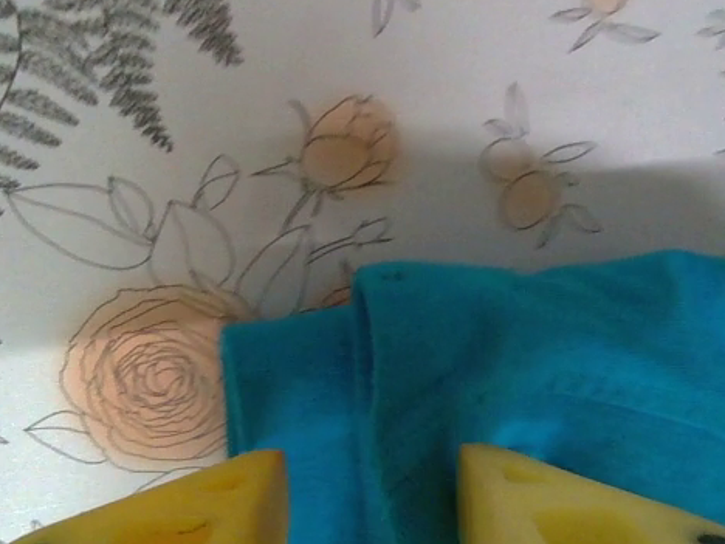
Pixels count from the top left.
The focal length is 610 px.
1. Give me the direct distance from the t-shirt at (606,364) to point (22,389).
4.2in
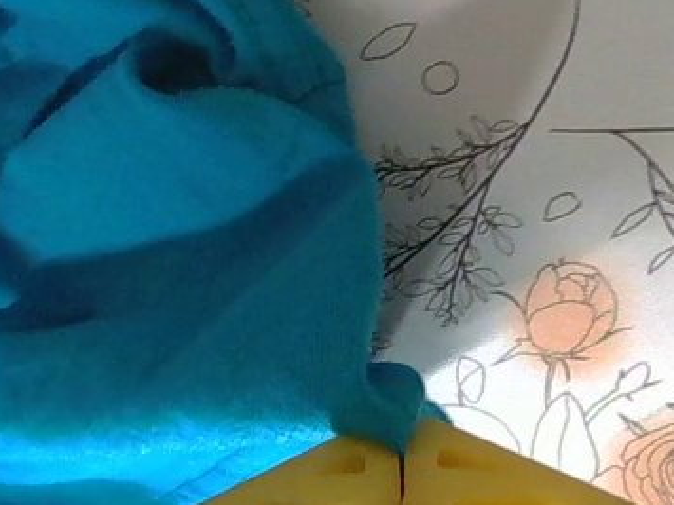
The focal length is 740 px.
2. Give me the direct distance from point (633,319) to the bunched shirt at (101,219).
3.8in
